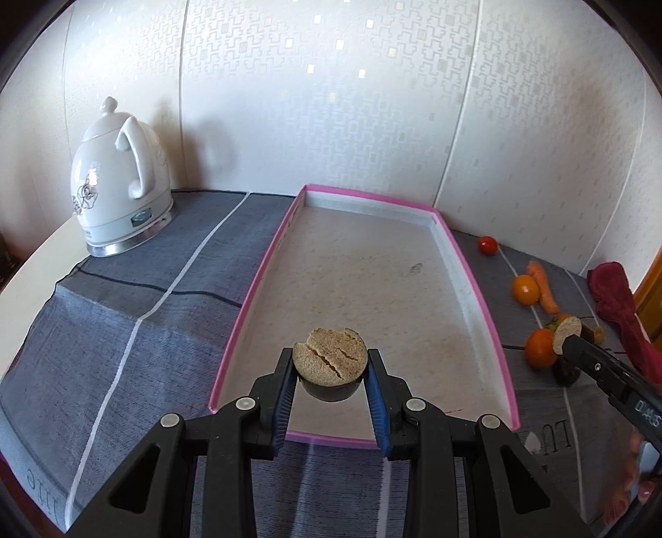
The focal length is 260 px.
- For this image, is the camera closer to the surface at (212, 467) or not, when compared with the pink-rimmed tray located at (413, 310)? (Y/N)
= Y
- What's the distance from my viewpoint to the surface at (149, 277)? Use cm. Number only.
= 20.9
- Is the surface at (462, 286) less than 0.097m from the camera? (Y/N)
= N
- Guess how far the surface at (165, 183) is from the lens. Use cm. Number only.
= 26.4
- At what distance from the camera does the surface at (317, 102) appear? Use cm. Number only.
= 25.4
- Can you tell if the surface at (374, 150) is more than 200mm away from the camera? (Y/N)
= Y
